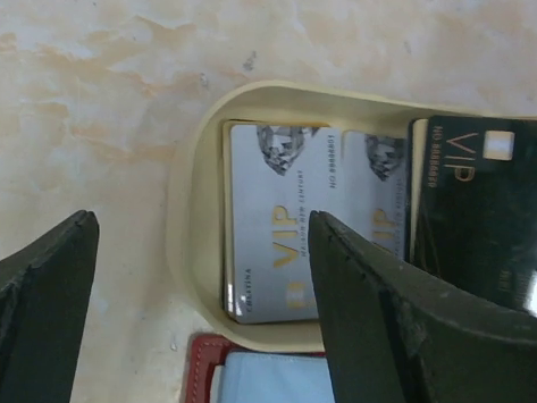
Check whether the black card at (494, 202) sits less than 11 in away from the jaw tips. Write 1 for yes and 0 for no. 1
